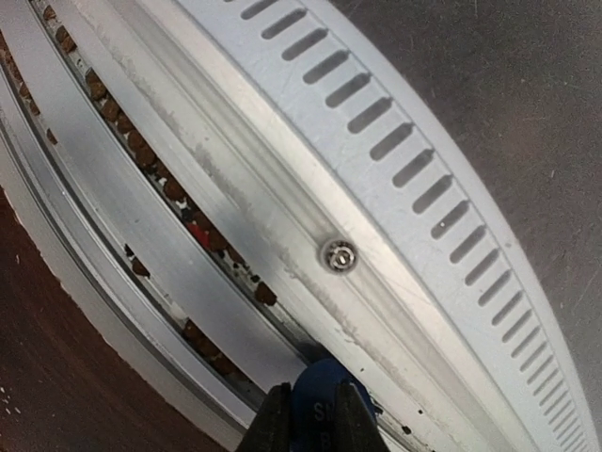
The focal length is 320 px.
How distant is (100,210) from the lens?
9.9cm

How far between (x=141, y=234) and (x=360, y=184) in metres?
0.076

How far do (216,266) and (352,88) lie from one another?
7.3 centimetres

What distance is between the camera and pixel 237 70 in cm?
9.1

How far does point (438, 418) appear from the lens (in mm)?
112

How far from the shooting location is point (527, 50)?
0.091 m

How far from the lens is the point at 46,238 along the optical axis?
0.100 metres

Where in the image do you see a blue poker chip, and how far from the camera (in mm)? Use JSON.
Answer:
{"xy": [324, 401], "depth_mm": 78}

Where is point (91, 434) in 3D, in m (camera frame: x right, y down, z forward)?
(-0.112, 0.102, 0.113)

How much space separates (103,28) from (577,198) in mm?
204

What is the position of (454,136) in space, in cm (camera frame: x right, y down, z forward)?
(4.9, -3.3, 9.5)

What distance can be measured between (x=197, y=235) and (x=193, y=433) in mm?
88

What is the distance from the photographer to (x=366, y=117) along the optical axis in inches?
3.71

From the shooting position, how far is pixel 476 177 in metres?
0.098

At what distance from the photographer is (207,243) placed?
101mm

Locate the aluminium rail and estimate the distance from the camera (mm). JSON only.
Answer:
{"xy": [235, 217], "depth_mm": 99}
